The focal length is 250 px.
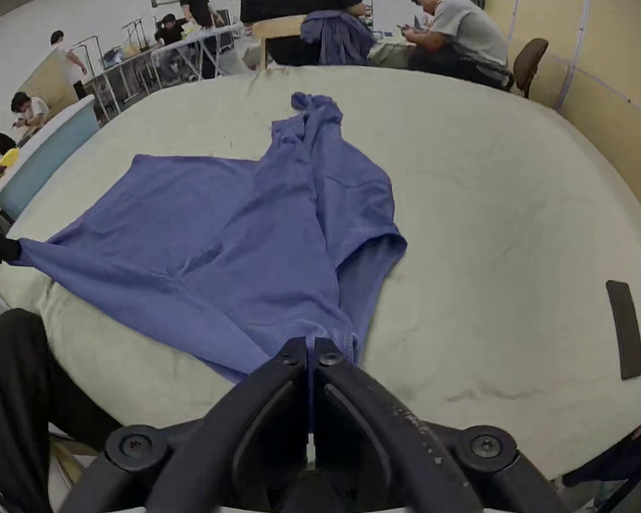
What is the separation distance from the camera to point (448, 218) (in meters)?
0.306

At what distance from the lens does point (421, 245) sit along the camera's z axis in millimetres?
284

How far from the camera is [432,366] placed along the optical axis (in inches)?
8.11

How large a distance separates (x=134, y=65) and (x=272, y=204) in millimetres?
5086

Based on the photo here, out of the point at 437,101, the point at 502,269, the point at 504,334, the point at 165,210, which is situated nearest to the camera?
the point at 504,334

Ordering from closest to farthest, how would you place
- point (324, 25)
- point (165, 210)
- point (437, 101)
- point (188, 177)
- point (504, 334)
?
point (504, 334), point (165, 210), point (188, 177), point (437, 101), point (324, 25)

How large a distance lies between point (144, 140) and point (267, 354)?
2.247 ft

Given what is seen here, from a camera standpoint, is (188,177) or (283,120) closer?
(188,177)

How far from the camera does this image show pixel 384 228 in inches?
11.07

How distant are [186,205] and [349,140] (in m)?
0.311

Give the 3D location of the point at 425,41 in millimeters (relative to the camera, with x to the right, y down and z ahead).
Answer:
(580, -1135, 922)

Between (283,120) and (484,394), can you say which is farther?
(283,120)

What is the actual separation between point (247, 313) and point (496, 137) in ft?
1.996

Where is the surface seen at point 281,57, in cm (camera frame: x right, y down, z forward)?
(-20.2, -101.9, 100.4)

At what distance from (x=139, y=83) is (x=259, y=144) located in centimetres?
515.2

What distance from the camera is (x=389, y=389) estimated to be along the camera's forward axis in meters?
0.199

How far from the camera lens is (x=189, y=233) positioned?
0.316 meters

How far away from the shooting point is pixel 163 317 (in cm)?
23.7

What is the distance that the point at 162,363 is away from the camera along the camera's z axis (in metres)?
0.216

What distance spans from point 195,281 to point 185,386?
0.387ft

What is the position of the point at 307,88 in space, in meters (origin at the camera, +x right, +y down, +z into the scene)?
(-0.037, -0.499, 0.634)

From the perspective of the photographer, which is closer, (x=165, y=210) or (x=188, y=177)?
(x=165, y=210)

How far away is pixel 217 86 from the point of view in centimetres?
76.3
